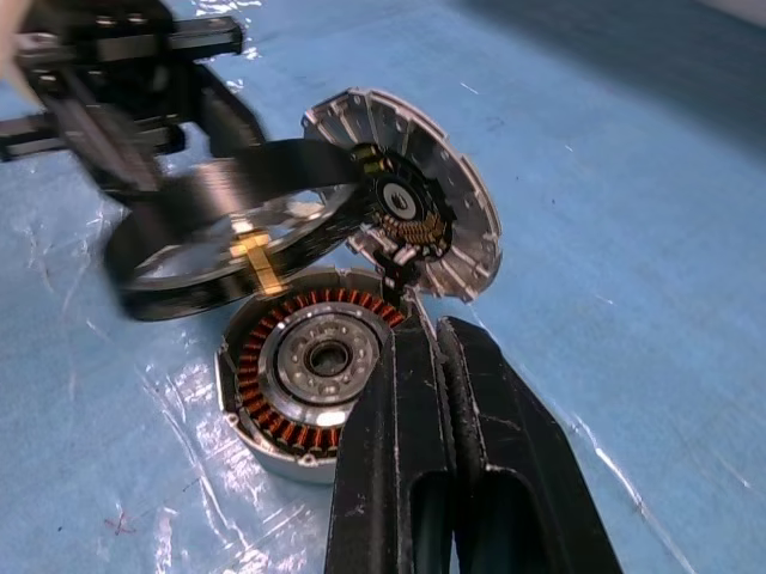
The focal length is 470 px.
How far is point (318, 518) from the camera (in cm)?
18.7
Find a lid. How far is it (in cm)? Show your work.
Pixel: (435, 220)
Opposite edges: (353, 89), (457, 296)
Size in the image = √((457 − 353)² + (296 − 89)²) = 232 px
Physical size ≈ 8.7 cm
Distance from the camera = focal length × physical size / size in the image = 470 × 8.7 / 232 = 17.6 cm
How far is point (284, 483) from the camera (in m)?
0.195
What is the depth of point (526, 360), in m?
0.230
